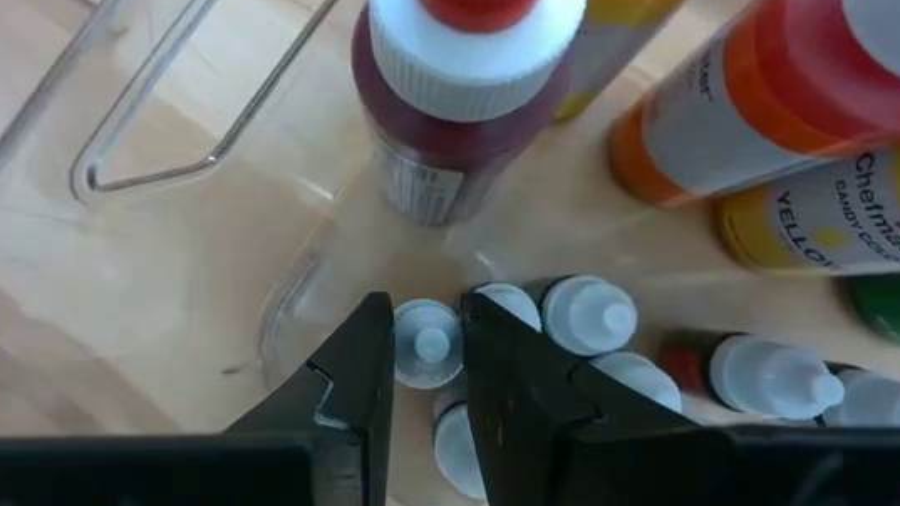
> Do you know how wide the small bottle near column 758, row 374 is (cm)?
Approximately 1.7 centimetres.
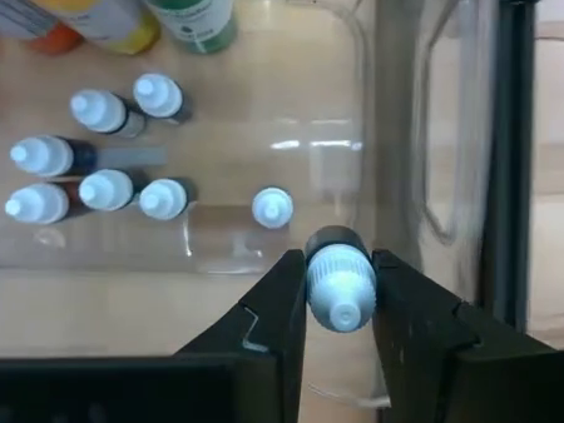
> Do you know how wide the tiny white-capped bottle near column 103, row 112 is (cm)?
Approximately 1.8 centimetres.
